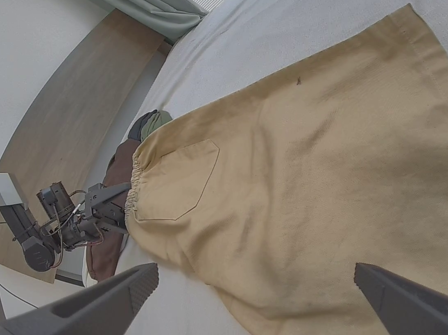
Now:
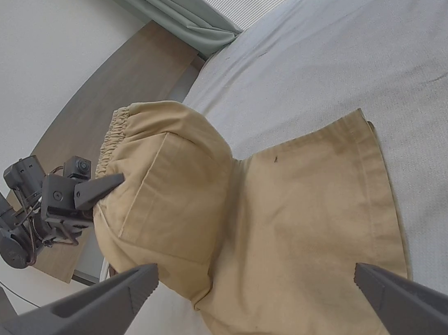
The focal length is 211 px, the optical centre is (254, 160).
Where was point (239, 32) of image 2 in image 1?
[204, 14]
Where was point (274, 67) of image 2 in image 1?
[233, 42]
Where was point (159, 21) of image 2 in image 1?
[123, 9]
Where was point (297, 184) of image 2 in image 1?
[246, 150]
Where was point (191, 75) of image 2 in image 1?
[158, 61]
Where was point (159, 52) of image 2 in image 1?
[125, 40]
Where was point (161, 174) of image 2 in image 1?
moved
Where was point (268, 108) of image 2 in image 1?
[224, 82]
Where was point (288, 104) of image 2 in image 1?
[242, 75]
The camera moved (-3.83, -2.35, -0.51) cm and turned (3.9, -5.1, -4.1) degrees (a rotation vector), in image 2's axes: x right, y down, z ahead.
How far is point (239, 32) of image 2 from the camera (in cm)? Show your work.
Match in image 1: (204, 14)
Lens distortion: too large to triangulate
Depth by eye ≈ 117.0 cm
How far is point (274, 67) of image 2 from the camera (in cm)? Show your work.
Match in image 1: (233, 42)
Lens distortion: too large to triangulate
Depth by eye ≈ 49.1 cm
